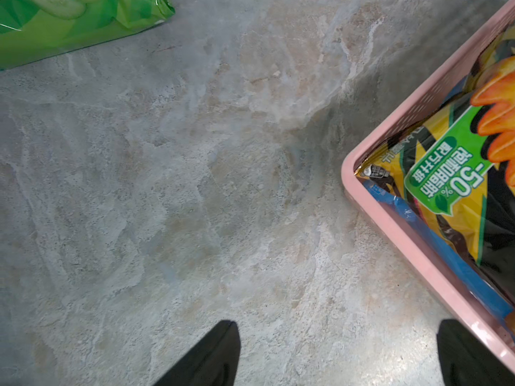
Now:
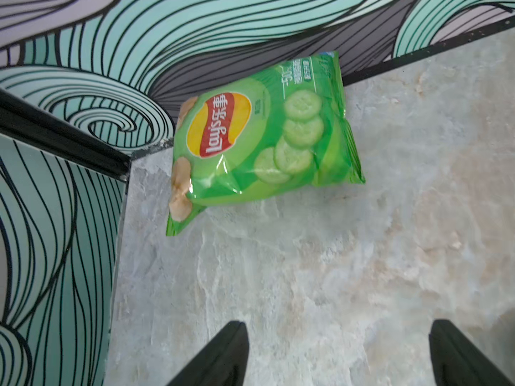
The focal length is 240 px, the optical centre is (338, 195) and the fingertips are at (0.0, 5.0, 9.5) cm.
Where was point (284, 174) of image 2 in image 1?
[75, 2]
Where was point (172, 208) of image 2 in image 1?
out of view
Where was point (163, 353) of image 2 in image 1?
out of view
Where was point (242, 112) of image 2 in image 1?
out of view
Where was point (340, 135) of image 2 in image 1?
out of view
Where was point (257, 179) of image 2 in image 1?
[38, 9]
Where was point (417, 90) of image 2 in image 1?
out of view
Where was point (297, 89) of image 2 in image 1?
out of view
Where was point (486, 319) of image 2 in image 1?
[302, 121]
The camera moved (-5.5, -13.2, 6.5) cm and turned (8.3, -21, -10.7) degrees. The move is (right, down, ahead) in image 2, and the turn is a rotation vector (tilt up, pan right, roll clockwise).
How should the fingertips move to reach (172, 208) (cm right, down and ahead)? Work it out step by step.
Same point in image 1: out of view, so can't triangulate
Depth ≈ 23.7 cm
Right of the camera ≈ -16.3 cm
Down from the camera ≈ 1.1 cm
Offset = (right, down, depth) − fingertips = (-16.3, 1.1, 23.7) − (0.0, 5.0, 9.5) = (-16.3, -3.9, 14.2) cm
If I closed now, would that point be between the fingertips? no
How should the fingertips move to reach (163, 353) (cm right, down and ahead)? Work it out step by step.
Same point in image 1: out of view, so can't triangulate
Depth ≈ 25.1 cm
Right of the camera ≈ -18.2 cm
Down from the camera ≈ 15.5 cm
Offset = (right, down, depth) − fingertips = (-18.2, 15.5, 25.1) − (0.0, 5.0, 9.5) = (-18.2, 10.5, 15.6) cm
If I closed now, would that point be between the fingertips? no
